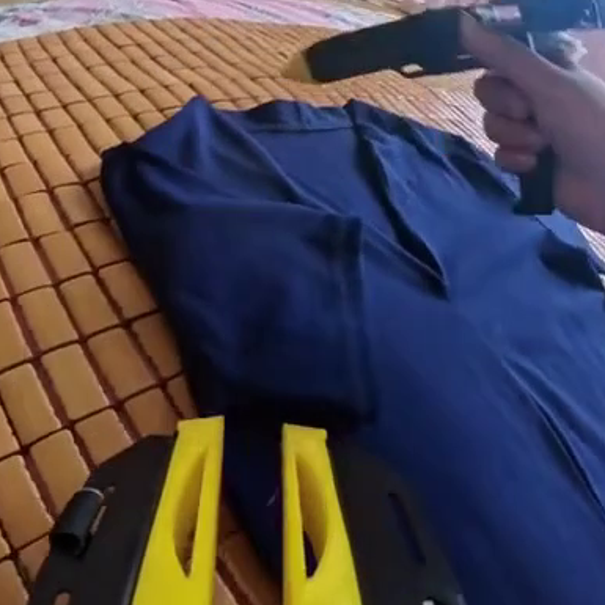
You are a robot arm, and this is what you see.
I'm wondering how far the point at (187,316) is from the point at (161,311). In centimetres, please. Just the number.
2
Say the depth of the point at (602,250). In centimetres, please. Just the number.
61
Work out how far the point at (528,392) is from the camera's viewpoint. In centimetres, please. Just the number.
33
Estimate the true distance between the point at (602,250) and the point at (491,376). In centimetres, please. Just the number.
45
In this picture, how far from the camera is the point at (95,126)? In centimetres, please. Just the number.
37
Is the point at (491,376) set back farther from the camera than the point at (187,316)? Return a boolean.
True
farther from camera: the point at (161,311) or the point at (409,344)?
point at (409,344)
